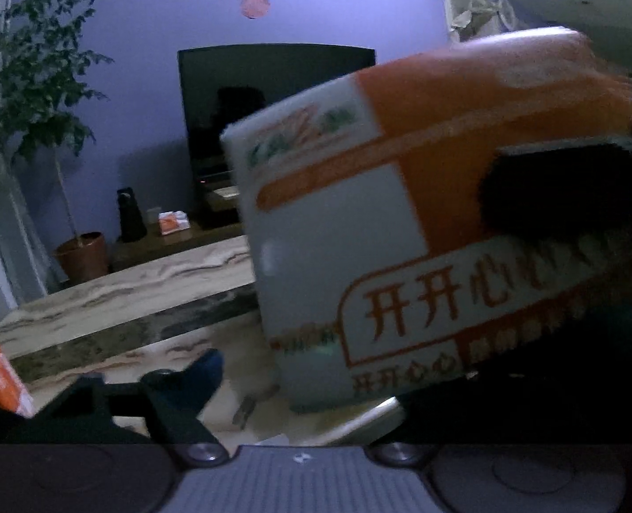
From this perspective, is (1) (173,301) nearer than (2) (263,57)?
Yes

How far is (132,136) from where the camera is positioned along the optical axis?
56.20 inches

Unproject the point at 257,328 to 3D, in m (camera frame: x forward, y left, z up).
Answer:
(0.549, 0.100, -0.124)

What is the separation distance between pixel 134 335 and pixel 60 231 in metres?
1.29

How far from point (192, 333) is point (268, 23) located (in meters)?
1.82

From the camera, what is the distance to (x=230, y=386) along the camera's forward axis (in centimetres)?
42.6

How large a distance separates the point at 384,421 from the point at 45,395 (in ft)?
1.81

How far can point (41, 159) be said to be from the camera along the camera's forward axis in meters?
1.14

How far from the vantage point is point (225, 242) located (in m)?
0.93

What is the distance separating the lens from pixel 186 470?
0.157 feet

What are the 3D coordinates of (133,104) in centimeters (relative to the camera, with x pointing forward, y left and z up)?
(137.0, 92.2, 80.1)

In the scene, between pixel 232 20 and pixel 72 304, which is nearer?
pixel 72 304

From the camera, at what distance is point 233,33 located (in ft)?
4.88

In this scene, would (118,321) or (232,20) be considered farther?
(232,20)

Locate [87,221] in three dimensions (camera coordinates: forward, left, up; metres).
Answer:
(1.418, 1.194, 0.208)

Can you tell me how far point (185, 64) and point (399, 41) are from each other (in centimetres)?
157.4

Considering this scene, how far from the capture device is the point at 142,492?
3.9 cm

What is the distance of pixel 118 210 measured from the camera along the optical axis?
149.9 cm

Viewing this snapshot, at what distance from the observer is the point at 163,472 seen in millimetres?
46

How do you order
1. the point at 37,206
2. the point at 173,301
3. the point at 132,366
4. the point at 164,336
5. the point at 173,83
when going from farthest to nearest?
1. the point at 173,83
2. the point at 37,206
3. the point at 173,301
4. the point at 164,336
5. the point at 132,366

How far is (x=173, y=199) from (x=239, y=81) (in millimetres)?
724

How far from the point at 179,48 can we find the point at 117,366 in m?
1.64

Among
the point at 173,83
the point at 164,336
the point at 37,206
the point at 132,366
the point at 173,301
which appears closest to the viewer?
the point at 132,366
